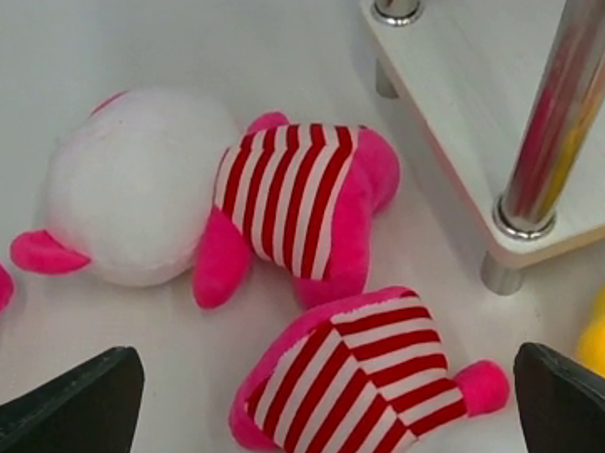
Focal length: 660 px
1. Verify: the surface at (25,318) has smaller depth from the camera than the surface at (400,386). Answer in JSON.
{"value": false}
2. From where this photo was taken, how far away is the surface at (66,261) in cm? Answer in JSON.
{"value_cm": 33.5}
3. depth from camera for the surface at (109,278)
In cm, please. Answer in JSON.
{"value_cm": 34.8}
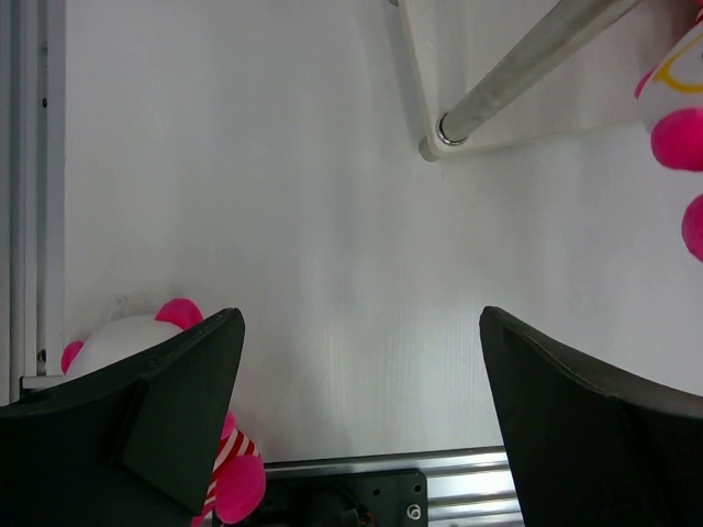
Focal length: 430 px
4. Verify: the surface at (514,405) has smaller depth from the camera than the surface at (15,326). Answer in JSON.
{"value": true}
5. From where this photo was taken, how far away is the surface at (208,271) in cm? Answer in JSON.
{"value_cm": 39.5}
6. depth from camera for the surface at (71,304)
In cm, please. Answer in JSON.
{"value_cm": 37.6}
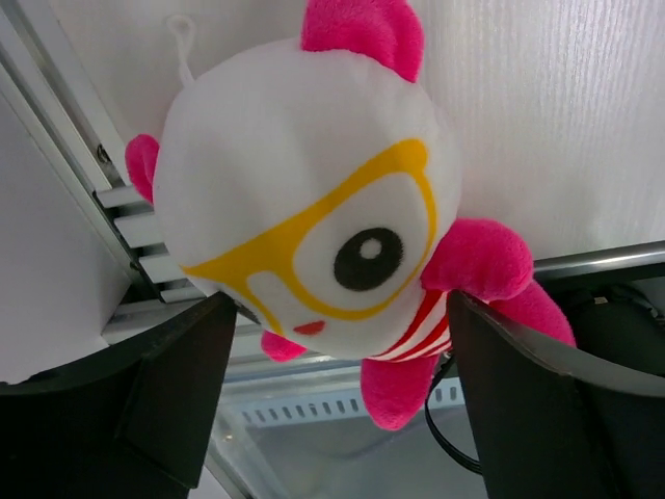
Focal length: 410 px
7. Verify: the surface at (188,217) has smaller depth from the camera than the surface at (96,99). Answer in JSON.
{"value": true}
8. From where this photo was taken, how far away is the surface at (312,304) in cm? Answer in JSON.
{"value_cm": 12.4}
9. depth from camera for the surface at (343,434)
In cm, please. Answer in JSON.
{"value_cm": 34.9}
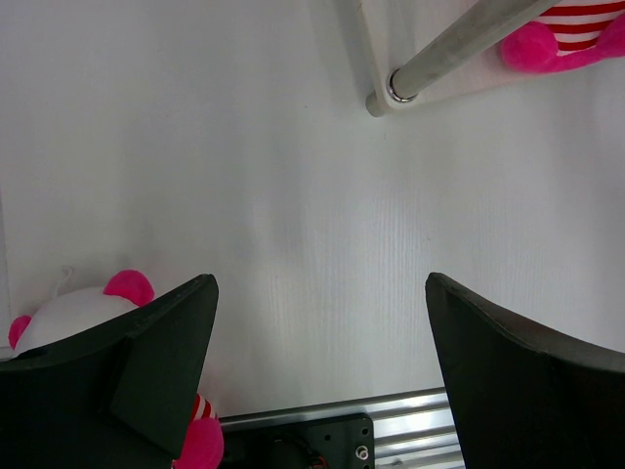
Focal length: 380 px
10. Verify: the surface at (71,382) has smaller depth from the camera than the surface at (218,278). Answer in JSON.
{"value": true}
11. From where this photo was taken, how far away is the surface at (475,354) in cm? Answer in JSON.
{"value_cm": 10.1}
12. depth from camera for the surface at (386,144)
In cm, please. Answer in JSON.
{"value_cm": 38.6}
